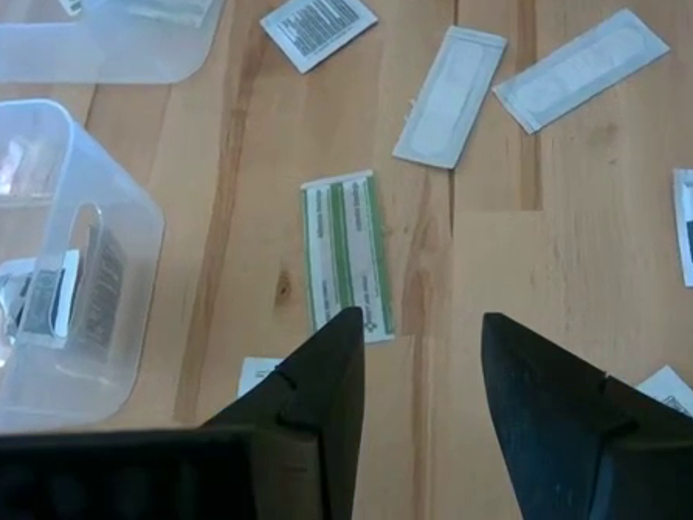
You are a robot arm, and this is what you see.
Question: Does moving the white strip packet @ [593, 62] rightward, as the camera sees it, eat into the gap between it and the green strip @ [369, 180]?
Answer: no

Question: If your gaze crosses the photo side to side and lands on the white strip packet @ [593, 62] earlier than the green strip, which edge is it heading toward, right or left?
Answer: left

